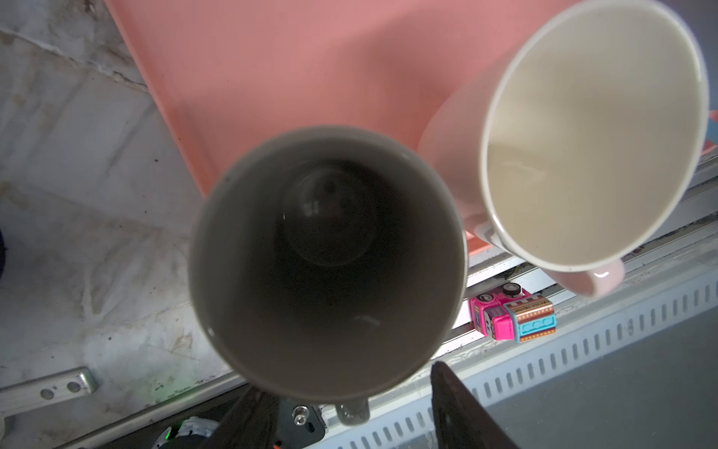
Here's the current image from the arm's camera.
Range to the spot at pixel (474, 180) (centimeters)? 8.5
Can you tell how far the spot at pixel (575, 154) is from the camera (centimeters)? 12.6
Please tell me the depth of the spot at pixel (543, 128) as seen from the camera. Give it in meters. 0.136
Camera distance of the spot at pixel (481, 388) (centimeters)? 23.3
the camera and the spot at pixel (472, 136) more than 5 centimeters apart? yes
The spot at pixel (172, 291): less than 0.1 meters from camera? no
